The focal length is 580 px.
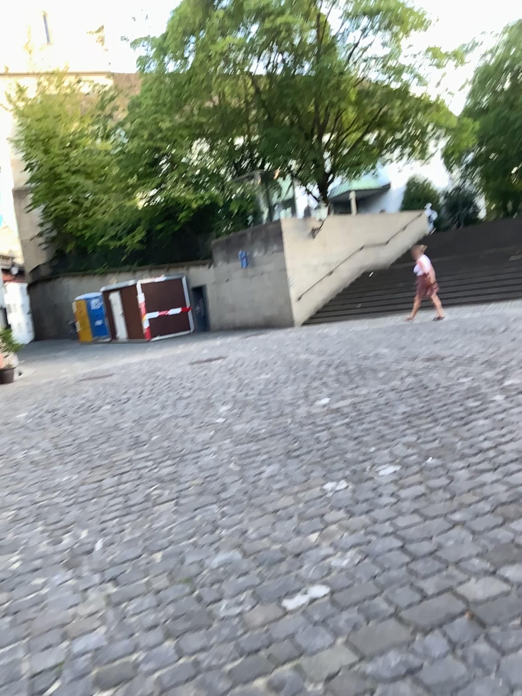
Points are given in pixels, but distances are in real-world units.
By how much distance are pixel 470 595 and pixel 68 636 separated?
156 centimetres

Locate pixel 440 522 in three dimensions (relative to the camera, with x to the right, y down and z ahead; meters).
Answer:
(0.85, 0.85, 2.72)

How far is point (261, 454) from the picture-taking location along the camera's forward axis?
4.27 meters

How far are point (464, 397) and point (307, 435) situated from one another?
1427mm

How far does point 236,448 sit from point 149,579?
1.91 metres

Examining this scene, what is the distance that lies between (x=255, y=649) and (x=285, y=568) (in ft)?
1.80

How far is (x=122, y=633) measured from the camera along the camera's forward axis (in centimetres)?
225

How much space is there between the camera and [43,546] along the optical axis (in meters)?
3.21

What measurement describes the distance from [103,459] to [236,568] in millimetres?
2487

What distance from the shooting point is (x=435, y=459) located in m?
3.55

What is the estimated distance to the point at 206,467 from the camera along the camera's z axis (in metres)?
4.15

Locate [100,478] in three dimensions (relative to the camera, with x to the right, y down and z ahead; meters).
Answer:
(-1.18, 1.02, 4.29)

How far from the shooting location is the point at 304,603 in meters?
2.25

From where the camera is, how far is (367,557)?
251cm

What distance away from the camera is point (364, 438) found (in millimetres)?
4250

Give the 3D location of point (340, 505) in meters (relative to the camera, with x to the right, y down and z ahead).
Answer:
(0.43, 0.88, 3.10)

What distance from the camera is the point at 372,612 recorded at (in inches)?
83.3
